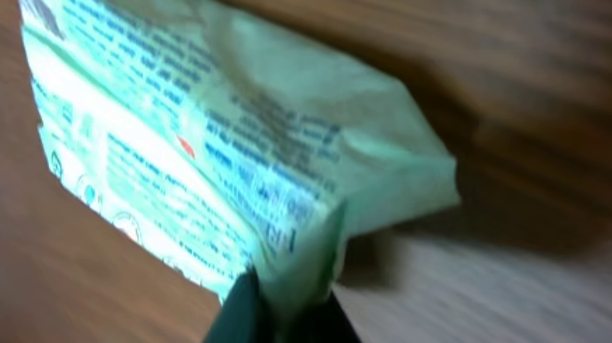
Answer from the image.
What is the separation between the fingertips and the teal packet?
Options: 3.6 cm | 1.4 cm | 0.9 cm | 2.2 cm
3.6 cm
